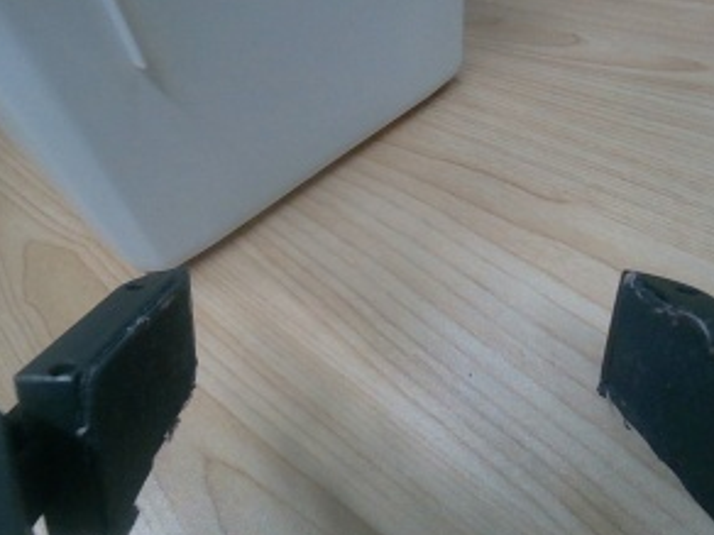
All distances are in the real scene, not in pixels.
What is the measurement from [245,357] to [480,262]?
0.241ft

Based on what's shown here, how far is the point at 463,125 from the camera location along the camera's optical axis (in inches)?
8.04

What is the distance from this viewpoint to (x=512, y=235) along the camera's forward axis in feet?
0.536

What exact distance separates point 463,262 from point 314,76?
0.074 m

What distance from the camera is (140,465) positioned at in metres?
0.076

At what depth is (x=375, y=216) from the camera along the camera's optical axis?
0.178 meters

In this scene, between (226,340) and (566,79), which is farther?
(566,79)

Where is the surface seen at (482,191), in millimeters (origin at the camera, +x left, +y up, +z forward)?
(-42, 25, 178)

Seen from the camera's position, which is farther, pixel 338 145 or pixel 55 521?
pixel 338 145

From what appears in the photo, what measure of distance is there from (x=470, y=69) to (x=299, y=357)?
0.153m

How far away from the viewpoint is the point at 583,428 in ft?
0.397

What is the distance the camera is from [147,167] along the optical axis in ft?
0.468

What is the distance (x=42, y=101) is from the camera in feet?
0.389

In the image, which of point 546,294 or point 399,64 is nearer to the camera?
point 546,294

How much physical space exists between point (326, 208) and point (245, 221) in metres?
0.028

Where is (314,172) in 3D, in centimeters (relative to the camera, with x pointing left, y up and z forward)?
(1.5, 3.4, 18.8)

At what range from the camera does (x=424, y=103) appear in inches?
8.60
